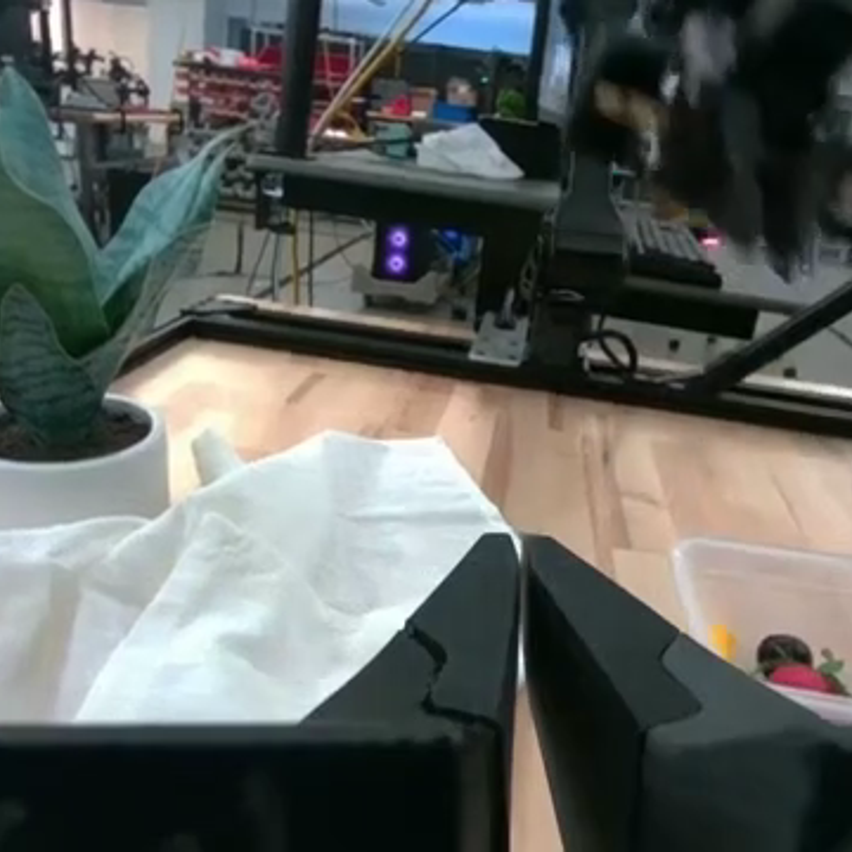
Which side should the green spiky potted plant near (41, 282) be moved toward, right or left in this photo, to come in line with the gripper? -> right
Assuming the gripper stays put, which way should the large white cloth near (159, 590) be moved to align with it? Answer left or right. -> right
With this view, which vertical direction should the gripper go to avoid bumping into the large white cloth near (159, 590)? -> up
